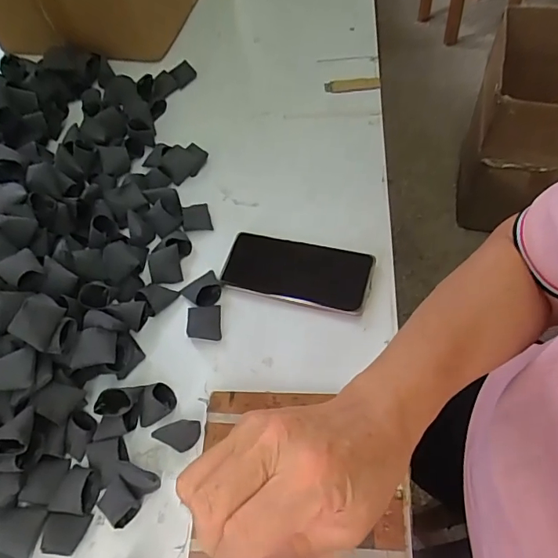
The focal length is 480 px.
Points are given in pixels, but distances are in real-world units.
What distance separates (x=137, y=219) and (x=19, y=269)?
14.5 cm

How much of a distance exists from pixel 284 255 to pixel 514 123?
2.821 ft

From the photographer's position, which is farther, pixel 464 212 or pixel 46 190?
pixel 464 212

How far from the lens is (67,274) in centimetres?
49.9

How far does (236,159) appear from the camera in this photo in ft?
2.090

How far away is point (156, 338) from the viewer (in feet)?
1.673

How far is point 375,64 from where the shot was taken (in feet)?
2.364

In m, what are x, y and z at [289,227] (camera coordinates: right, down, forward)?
(0.013, -0.057, 0.558)

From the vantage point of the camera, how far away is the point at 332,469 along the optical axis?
0.178 m

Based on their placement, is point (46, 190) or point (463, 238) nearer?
point (46, 190)

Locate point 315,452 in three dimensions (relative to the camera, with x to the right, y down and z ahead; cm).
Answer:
(1.4, 6.9, 18.1)

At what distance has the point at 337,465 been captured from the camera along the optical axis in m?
0.180

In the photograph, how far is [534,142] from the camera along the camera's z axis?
114.9 centimetres

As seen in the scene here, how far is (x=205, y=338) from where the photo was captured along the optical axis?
0.496m

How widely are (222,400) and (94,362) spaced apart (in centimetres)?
12.7

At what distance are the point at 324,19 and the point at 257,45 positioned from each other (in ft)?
0.452

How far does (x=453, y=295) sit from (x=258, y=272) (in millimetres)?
246

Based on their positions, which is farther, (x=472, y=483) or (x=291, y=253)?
(x=291, y=253)

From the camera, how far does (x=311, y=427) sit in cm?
19.7

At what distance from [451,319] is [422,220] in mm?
1314

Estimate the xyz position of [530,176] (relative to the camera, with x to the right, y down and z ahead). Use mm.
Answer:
(645, -256, 1231)

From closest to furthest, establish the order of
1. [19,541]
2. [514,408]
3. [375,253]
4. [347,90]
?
[514,408] < [19,541] < [375,253] < [347,90]

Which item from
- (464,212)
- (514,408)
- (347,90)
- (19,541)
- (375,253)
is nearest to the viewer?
(514,408)
